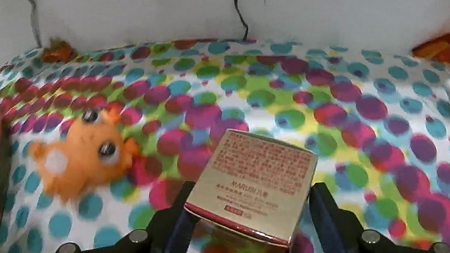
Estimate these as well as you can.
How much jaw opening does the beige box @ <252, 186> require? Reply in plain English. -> A gripper closing on the beige box @ <252, 186> needs an opening of about 0.042 meters.
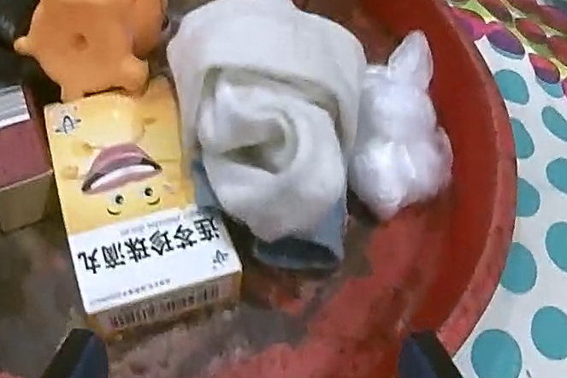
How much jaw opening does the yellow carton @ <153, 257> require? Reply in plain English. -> A gripper closing on the yellow carton @ <153, 257> needs an opening of about 0.044 meters.
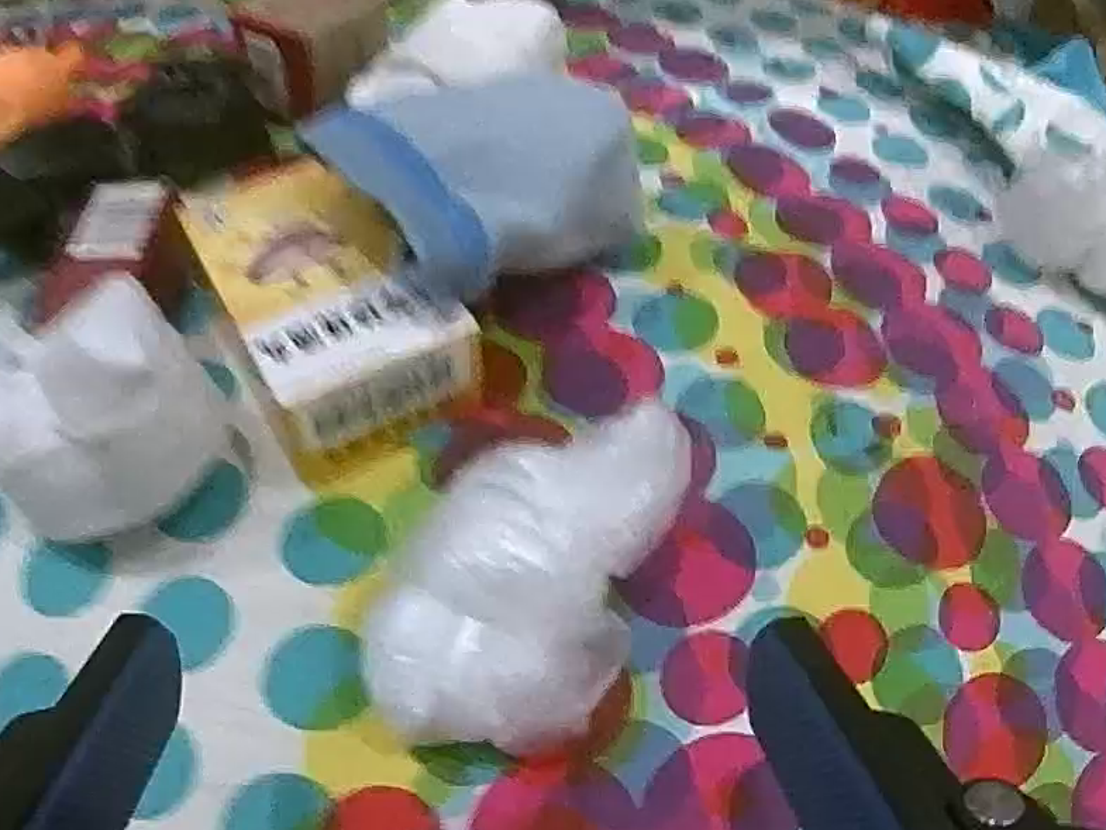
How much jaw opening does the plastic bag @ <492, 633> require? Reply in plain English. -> A gripper closing on the plastic bag @ <492, 633> needs an opening of about 0.041 meters.
